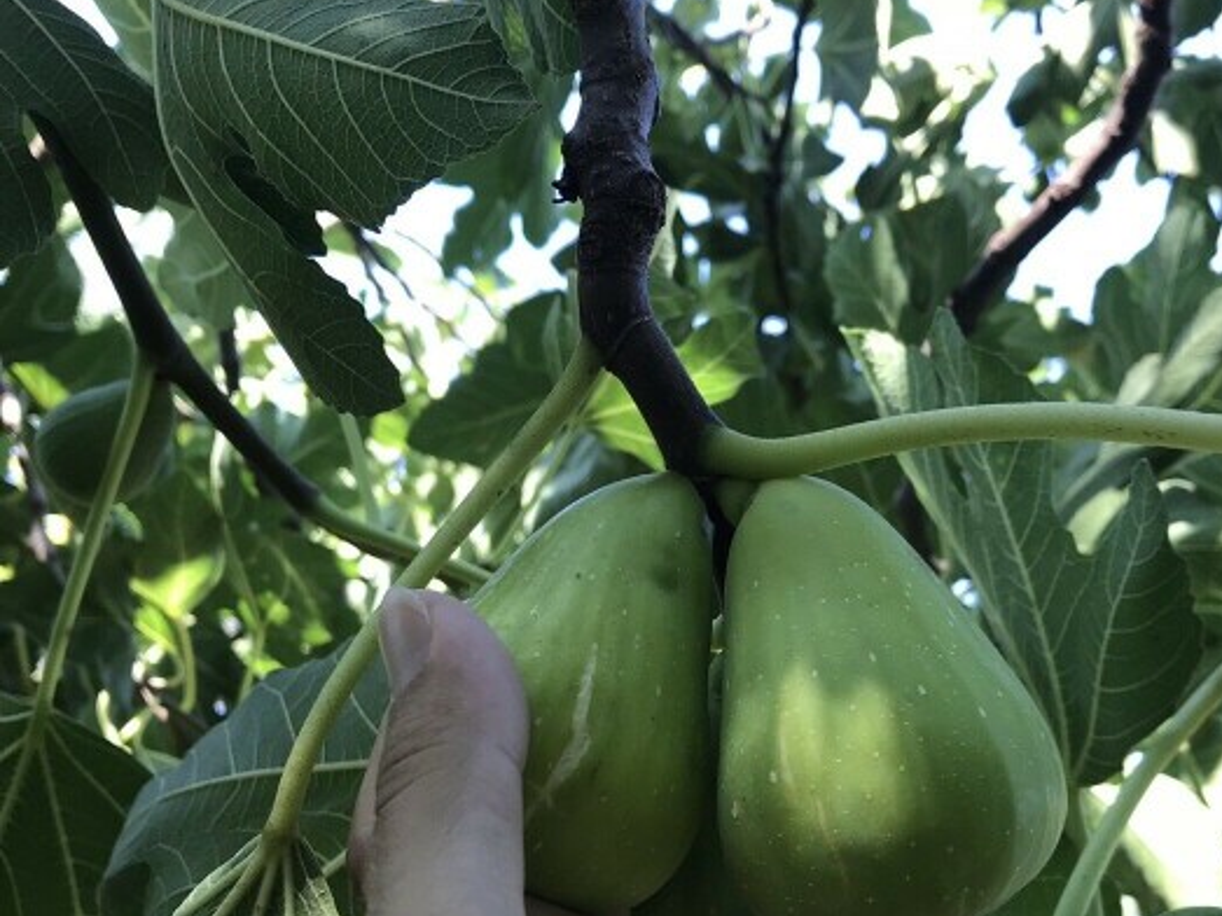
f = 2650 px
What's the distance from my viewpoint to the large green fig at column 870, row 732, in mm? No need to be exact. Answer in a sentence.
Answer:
It's 414mm away.
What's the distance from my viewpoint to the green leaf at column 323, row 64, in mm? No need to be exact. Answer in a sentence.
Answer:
It's 444mm away.
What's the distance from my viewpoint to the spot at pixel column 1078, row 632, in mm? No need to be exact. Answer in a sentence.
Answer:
It's 555mm away.
